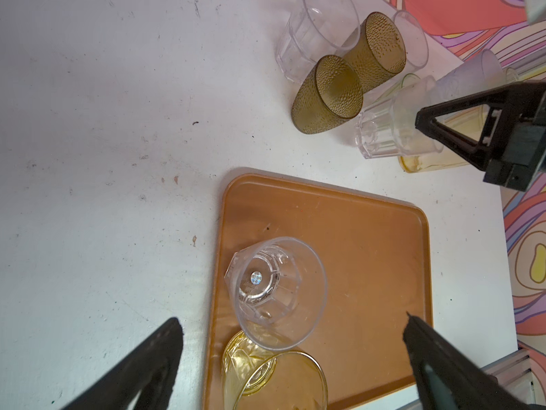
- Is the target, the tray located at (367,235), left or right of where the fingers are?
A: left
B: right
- B
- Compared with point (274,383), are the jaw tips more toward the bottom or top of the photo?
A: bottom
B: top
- B
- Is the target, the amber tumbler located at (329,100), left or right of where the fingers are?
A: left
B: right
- B
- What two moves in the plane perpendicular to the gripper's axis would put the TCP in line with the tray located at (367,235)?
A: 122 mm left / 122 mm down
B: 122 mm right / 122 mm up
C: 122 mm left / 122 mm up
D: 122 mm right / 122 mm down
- D
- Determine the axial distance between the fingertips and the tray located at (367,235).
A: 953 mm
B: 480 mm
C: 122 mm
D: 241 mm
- D
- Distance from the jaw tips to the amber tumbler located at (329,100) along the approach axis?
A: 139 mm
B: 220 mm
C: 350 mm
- B
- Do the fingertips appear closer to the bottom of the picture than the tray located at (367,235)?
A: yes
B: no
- A
